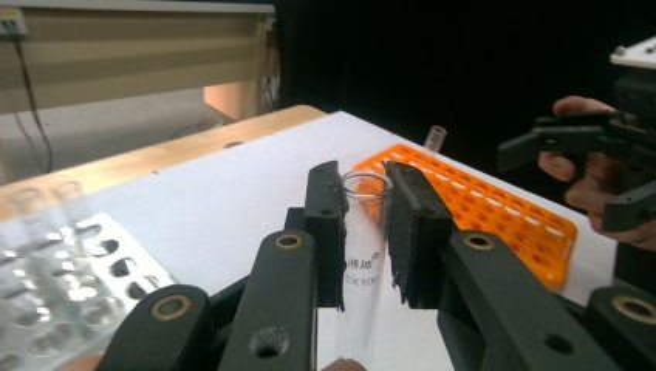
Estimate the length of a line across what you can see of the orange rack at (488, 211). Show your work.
Physical span ~ 24.5 cm
Edges: (387, 148), (568, 259)
Apparent span = sqrt((568 - 387)**2 + (259 - 148)**2) = 212 px
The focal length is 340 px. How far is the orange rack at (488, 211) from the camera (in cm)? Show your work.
Depth = focal length * physical span / apparent span = 340 * 24.5 / 212 = 39.3 cm
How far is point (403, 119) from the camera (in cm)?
132.2
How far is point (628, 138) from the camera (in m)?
0.25
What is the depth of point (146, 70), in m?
1.50
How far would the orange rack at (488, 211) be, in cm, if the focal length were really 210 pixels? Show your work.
Depth = focal length * physical span / apparent span = 210 * 24.5 / 212 = 24.3 cm
